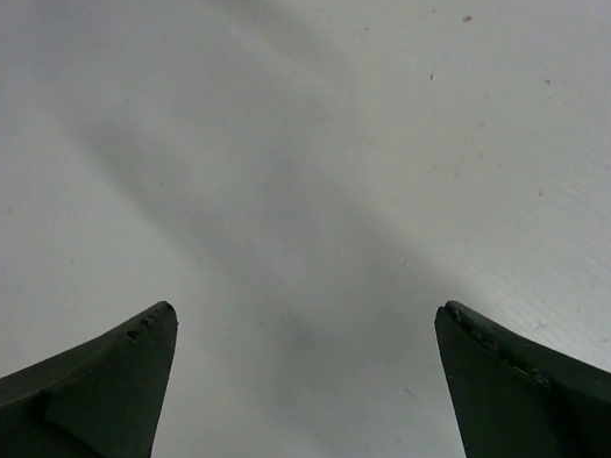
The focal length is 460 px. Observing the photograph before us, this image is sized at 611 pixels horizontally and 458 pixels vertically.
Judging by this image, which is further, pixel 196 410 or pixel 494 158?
pixel 196 410

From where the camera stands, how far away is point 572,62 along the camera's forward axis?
289 mm

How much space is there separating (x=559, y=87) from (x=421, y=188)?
0.11 meters

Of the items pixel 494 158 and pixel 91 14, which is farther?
pixel 91 14

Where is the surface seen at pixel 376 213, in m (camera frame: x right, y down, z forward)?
(0.047, -0.010, 0.306)

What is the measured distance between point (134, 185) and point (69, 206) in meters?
0.06

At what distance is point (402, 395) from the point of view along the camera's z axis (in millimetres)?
279

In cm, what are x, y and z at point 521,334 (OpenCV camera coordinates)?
(12.8, 6.3, 26.7)

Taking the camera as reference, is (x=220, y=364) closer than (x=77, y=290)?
Yes

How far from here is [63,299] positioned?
1.196ft

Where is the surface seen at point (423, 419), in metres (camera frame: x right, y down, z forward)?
(0.071, 0.116, 0.273)

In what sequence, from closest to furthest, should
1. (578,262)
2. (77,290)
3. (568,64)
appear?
(578,262) < (568,64) < (77,290)

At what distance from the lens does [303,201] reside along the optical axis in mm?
322

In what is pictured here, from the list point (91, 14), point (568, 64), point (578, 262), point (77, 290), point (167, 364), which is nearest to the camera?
point (167, 364)

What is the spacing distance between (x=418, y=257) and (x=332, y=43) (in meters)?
0.17

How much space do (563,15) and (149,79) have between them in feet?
1.02

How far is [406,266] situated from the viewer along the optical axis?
0.29 metres

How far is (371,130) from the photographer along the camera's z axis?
0.32m

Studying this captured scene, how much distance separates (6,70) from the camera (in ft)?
1.42

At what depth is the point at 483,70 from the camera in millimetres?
304

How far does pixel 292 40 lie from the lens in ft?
1.15

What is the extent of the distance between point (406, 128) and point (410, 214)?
0.197 feet

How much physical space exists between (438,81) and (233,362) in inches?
9.36
